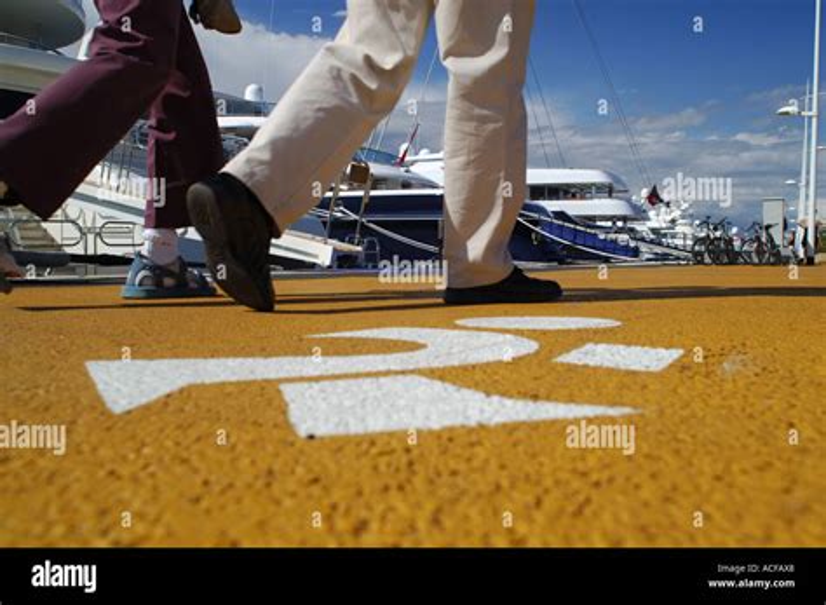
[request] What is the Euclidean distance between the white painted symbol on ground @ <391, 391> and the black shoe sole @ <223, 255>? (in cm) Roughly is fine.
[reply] Approx. 80 cm.
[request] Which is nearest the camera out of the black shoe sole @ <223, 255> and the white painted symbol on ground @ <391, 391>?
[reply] The white painted symbol on ground.
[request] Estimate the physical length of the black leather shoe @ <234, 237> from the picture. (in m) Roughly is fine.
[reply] Approx. 0.27 m.
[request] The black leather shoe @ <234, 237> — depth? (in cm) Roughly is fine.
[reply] Approx. 209 cm.
